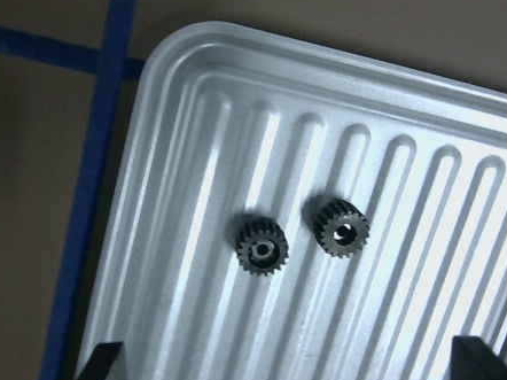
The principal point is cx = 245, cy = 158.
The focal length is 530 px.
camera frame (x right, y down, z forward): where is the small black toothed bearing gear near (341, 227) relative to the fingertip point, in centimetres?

(3.0, -2.8, 7.1)

